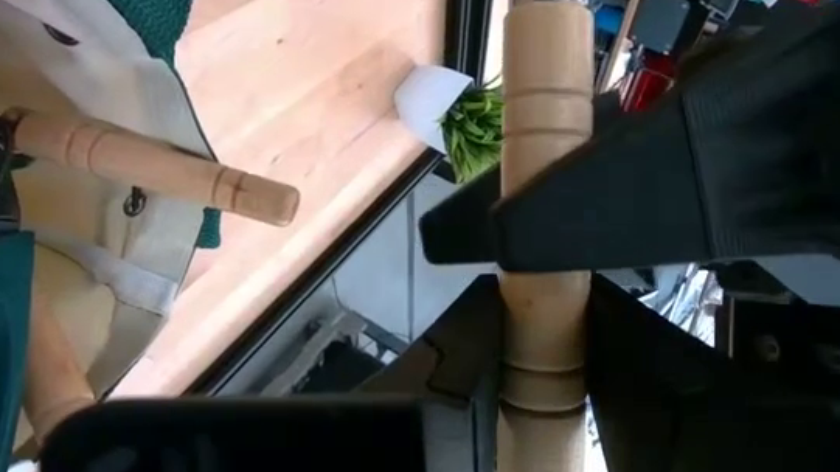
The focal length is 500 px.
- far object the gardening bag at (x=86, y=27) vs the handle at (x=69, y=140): the handle
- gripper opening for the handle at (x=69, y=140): 0.7 in
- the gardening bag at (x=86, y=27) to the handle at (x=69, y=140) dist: 2.2 in
